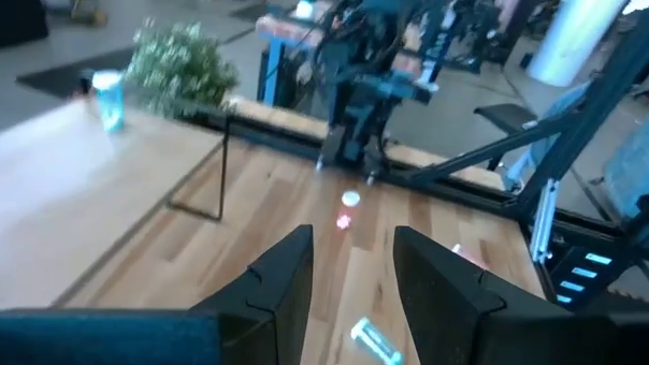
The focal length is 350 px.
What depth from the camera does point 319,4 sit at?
1.789m

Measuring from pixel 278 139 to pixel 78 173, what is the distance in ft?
1.389

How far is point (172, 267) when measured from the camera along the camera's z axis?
17.73 inches

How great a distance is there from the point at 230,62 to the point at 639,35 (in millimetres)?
614

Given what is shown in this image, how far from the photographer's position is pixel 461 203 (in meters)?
0.699

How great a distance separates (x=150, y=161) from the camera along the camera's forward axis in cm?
37.9

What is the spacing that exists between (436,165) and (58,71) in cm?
296.8

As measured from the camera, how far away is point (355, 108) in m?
0.639

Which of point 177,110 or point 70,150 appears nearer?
point 70,150

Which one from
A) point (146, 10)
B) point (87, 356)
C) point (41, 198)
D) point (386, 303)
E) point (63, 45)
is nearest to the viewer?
point (87, 356)

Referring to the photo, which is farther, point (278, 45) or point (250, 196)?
point (278, 45)

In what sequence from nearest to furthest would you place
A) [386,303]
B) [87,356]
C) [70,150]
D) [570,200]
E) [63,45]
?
[87,356] < [70,150] < [386,303] < [570,200] < [63,45]

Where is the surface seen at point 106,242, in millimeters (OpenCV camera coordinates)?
(-178, 49, 285)

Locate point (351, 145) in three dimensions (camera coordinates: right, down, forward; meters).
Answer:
(0.054, -0.073, 0.685)

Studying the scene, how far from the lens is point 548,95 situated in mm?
4236

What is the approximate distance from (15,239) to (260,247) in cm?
28.3

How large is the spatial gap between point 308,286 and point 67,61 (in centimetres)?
341.8

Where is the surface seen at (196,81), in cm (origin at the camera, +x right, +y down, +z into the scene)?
(-20.5, -16.3, 55.7)

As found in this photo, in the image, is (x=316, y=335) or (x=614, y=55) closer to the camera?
(x=316, y=335)

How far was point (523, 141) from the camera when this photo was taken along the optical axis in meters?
0.596

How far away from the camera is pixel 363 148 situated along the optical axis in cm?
69.3

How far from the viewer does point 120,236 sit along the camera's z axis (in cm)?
29.3

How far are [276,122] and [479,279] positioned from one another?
766mm
